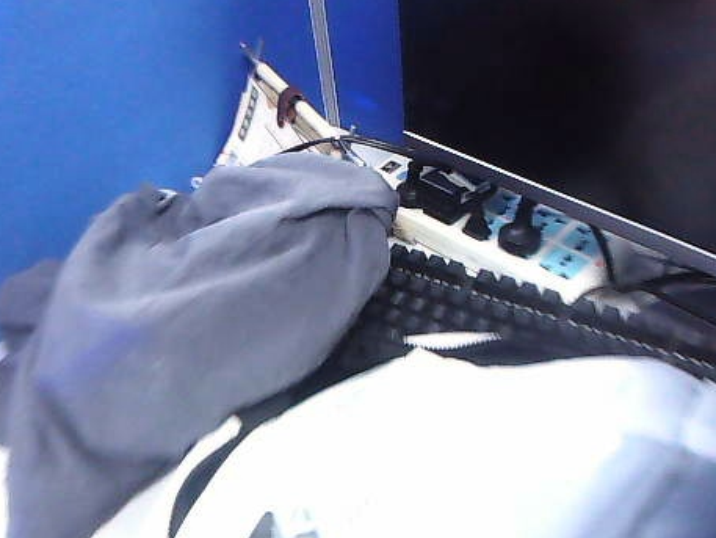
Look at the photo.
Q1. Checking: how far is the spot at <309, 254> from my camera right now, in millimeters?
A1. Looks like 458 millimeters.

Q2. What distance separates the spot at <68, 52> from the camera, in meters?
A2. It's roughly 0.595 meters from the lens.

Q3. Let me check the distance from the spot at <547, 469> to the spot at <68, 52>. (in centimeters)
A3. About 49.6 centimeters.

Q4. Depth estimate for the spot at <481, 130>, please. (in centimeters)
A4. Estimated at 55.9 centimeters.

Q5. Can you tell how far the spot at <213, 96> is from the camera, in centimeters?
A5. Maybe 73.4 centimeters.

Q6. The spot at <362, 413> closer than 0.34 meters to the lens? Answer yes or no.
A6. no

